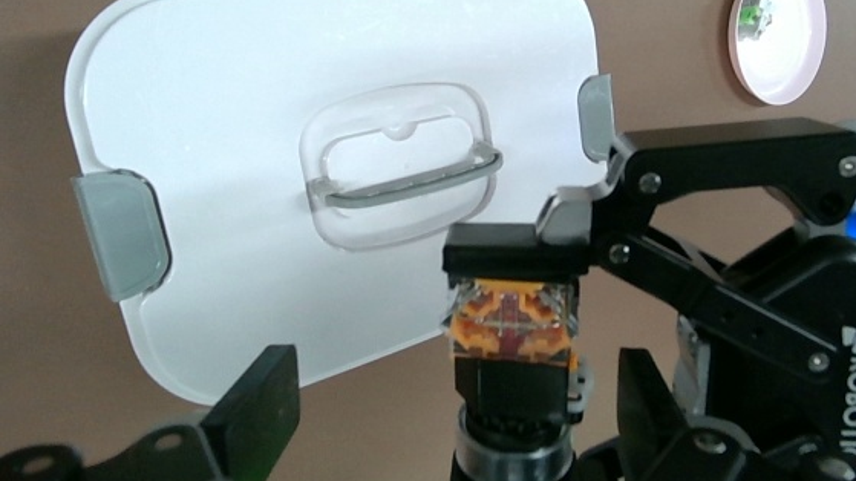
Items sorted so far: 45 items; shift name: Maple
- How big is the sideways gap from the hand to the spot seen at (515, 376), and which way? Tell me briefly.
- Just about 1.6 centimetres right.
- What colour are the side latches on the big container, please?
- Grey
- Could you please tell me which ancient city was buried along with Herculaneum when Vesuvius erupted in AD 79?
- Pompeii
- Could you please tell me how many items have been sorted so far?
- So far, 45 items have been sorted.
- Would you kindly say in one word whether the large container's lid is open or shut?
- Shut
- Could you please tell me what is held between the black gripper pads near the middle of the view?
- A small orange and clear object is held between the black pads.
